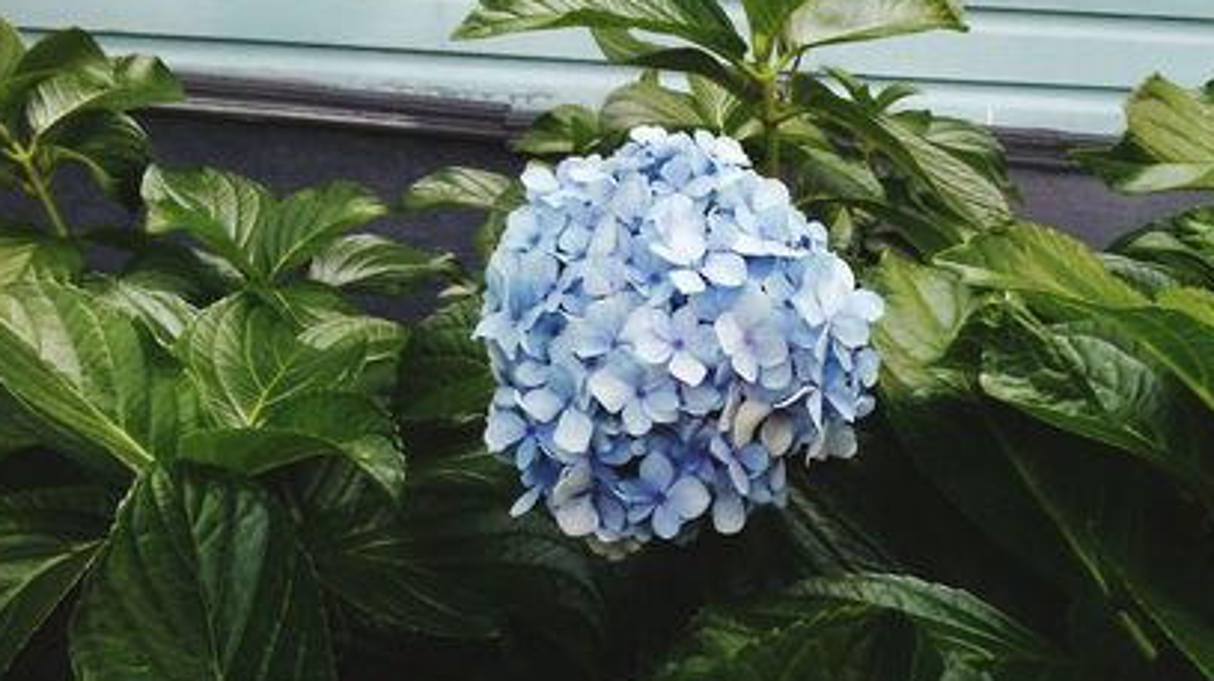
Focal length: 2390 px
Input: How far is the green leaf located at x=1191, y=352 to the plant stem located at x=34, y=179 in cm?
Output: 64.2 cm
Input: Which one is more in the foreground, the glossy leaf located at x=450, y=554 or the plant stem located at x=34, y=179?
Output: The glossy leaf
